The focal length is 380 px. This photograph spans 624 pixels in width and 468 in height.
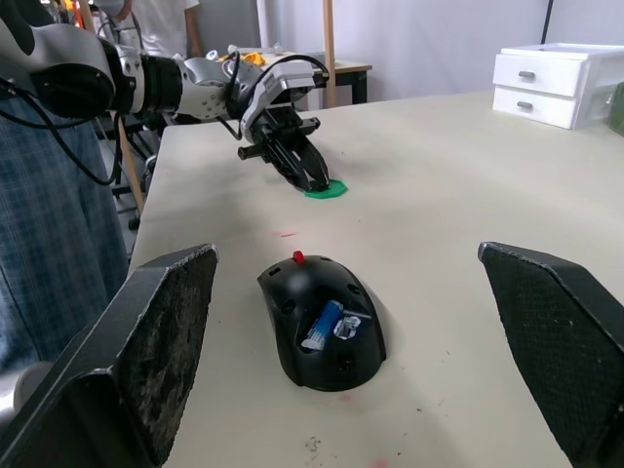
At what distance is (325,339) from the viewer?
0.20m

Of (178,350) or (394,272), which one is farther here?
(394,272)

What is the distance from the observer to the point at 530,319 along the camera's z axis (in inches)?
3.13

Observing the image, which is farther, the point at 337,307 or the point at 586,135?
the point at 586,135

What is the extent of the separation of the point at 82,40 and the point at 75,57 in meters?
0.02

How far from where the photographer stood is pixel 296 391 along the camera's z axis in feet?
0.65

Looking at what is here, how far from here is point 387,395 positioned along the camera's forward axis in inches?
7.58

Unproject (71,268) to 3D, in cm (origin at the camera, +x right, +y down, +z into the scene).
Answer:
(-40.9, 7.7, 64.7)

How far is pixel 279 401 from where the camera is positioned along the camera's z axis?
0.639ft

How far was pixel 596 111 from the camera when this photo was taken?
58.1 centimetres

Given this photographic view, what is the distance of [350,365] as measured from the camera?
0.19 meters

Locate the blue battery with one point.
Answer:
(322,324)

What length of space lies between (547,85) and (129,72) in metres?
0.62

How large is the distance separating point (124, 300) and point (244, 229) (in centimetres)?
29.3

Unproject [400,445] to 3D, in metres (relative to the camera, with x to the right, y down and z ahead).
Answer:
(0.039, 0.098, 0.168)

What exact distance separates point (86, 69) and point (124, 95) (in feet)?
0.18

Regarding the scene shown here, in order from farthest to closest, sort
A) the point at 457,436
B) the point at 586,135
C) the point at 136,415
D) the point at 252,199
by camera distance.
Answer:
the point at 586,135 > the point at 252,199 > the point at 457,436 > the point at 136,415

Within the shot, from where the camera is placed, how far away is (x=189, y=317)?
0.08 metres
